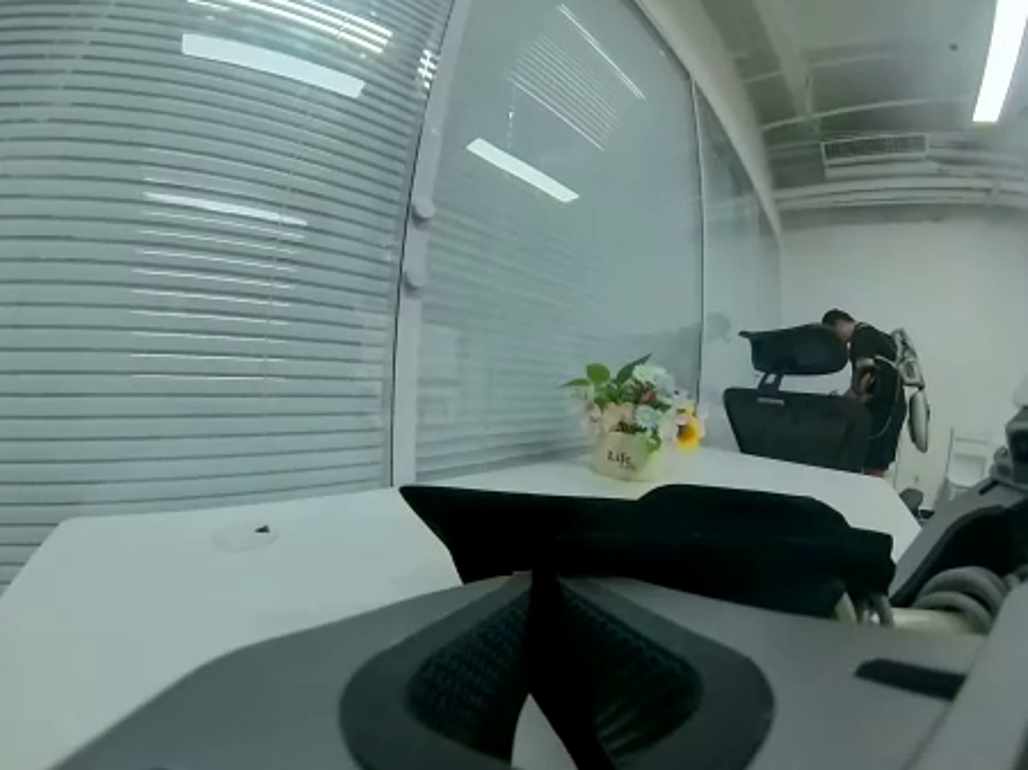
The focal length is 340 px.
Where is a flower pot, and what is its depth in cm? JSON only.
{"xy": [627, 458], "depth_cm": 54.9}
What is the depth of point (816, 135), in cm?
201.1
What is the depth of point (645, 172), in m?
0.88
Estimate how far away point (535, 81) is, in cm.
56.6
